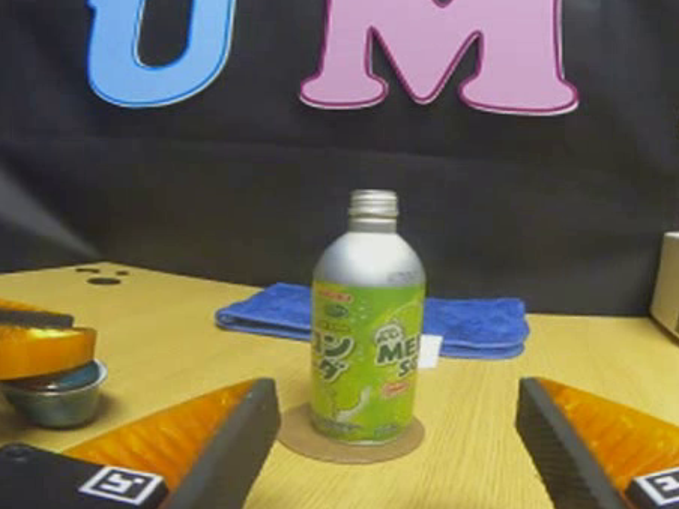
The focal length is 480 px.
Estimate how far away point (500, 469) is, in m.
0.25
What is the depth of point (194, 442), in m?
0.10
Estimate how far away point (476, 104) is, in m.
0.59
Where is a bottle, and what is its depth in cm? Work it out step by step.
Pixel: (367, 328)
Endpoints: (311, 316), (422, 320)
Apparent span = sqrt((422 - 311)^2 + (320 - 316)^2) = 111 px
Physical span: about 6.2 cm
Distance = focal length * physical span / apparent span = 480 * 6.2 / 111 = 26.8 cm
